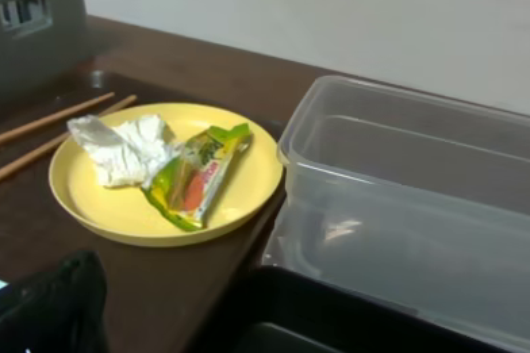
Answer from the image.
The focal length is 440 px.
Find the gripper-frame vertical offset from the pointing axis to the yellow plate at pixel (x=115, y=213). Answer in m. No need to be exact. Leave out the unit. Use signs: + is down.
0.13
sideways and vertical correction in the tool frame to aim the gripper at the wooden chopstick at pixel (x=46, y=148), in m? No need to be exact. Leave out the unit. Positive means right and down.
(-0.24, 0.11)
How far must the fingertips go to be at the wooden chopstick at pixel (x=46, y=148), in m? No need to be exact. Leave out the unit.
0.37
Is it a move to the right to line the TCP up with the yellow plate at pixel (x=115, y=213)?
no
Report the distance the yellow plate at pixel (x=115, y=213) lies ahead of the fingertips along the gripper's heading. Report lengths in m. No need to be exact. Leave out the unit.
0.20
